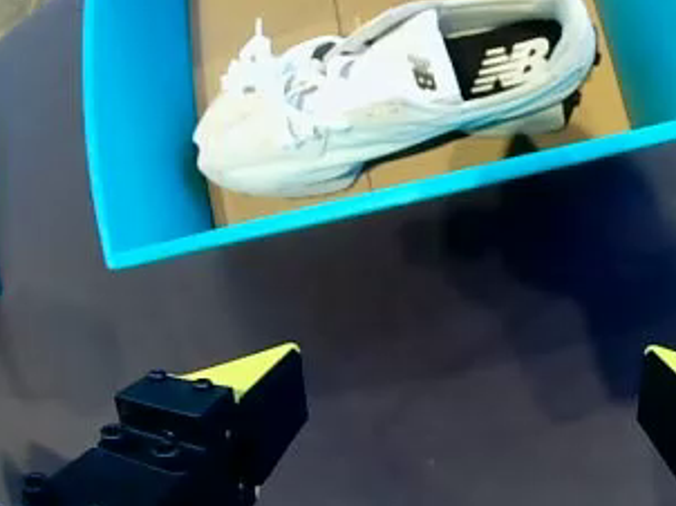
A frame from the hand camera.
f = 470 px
Q: When you look at this picture and think about how far things are from the camera, which would you say is nearer, the spot at (162, 390) or the spot at (155, 106)?
A: Should be the spot at (162, 390).
Q: What's the camera depth reading for the spot at (361, 444) (centimetres)?
A: 40.4 centimeters, roughly.
Q: What is the distance between the camera and the spot at (202, 180) (centimetres)?
A: It's 39.9 centimeters away.
